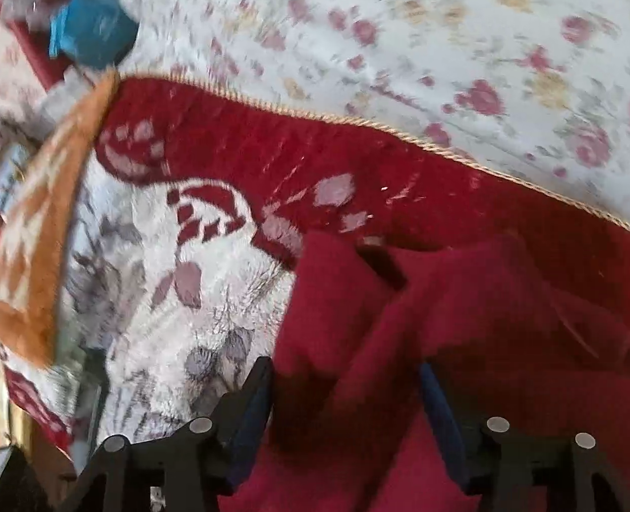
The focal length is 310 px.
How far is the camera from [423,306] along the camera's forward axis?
0.125 metres

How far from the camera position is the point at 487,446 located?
0.199 ft

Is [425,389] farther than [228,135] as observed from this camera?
No

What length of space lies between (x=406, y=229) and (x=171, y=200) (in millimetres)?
239

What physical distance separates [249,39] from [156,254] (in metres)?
0.234

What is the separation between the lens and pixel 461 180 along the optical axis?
19.3 cm

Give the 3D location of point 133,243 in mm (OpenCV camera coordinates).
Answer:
(-196, -18, 294)

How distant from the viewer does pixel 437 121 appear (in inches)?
7.79

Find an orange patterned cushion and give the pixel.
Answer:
(38,240)

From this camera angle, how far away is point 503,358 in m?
0.107

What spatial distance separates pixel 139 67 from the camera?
1.178 feet

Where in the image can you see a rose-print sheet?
(492, 29)

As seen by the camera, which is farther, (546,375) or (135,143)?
(135,143)

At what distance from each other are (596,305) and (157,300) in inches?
12.62

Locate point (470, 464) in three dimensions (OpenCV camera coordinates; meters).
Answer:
(0.038, 0.051, 0.057)

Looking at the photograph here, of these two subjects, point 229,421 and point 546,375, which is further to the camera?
point 546,375

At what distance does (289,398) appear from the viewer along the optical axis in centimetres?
11.6

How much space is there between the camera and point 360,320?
0.128 meters

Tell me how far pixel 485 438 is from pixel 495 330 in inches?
2.43
